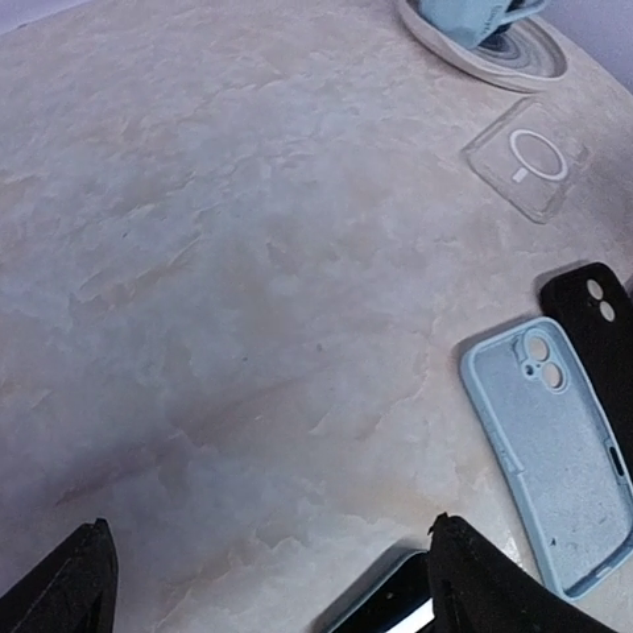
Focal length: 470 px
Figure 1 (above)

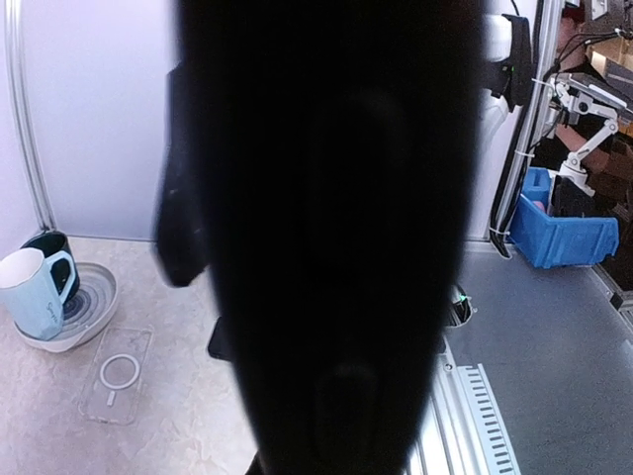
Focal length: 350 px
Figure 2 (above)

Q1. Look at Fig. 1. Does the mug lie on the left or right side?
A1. Right.

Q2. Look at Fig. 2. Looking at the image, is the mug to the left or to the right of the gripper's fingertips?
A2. Left.

